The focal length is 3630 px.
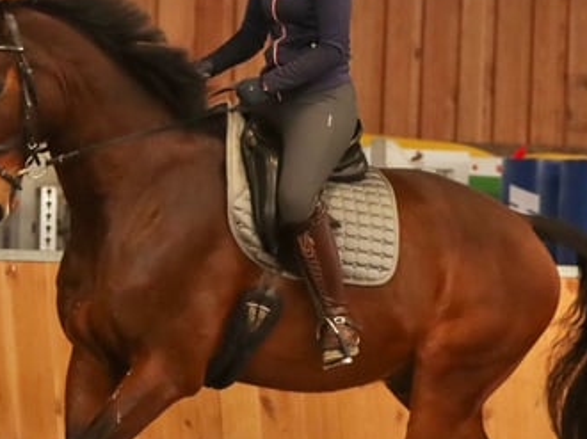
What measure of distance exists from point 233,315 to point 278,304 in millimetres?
157

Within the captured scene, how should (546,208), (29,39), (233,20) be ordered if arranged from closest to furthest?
(29,39) → (546,208) → (233,20)

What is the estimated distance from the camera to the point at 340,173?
1159 centimetres

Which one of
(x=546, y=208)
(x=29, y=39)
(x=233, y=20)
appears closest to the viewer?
(x=29, y=39)

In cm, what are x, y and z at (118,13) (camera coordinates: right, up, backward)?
(-55, 64, -1132)

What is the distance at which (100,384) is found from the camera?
1103cm

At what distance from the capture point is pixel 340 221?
1143 centimetres

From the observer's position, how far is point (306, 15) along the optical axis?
37.1ft

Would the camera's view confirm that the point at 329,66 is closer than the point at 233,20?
Yes

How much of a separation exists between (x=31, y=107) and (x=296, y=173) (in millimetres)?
873

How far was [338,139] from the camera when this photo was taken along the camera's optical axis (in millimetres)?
11324

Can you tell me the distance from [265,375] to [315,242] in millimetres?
566

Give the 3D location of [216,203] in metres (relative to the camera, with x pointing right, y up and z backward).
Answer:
(-0.24, 0.05, -11.19)

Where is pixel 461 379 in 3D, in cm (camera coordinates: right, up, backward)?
(55, -53, -1196)

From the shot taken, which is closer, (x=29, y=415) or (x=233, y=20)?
(x=29, y=415)

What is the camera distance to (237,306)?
36.7ft

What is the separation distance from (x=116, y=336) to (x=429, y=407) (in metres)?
1.44

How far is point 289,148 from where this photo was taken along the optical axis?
11.1 metres

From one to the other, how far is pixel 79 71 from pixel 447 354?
5.63ft

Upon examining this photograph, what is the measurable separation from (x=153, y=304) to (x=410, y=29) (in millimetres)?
20886

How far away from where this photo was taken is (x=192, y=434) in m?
13.0

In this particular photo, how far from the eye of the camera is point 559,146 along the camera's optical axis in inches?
1258

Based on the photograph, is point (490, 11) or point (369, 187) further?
point (490, 11)
